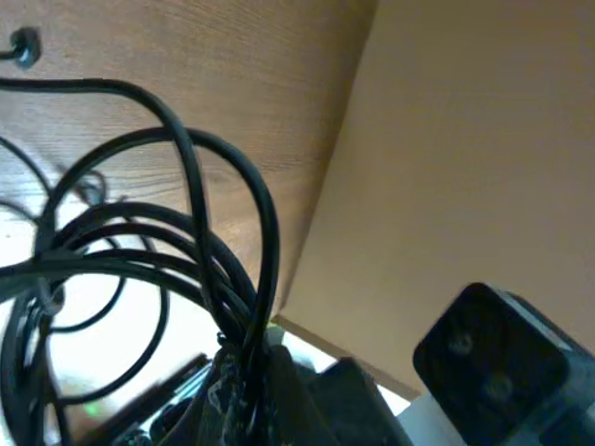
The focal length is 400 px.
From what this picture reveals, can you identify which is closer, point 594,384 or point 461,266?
point 594,384

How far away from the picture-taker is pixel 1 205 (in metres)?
0.265

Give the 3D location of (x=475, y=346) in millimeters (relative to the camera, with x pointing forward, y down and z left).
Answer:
(143, 42, -61)

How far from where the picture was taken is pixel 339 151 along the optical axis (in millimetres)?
880

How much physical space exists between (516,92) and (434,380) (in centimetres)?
74.8

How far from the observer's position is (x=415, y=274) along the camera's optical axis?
0.860m

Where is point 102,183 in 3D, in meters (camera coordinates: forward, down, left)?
(0.340, -0.034, 0.172)

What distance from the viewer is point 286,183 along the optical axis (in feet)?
2.337

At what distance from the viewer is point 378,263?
2.909 feet

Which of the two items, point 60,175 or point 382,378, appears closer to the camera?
point 60,175

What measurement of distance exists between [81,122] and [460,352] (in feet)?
0.982

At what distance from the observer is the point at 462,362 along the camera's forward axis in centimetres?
14.5

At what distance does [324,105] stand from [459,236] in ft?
1.207

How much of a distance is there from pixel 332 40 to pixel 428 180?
334 millimetres

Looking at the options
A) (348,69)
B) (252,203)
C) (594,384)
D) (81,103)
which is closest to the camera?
(594,384)

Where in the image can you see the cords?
[150, 236]

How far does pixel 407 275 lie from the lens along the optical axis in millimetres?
868

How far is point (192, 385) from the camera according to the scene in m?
0.627
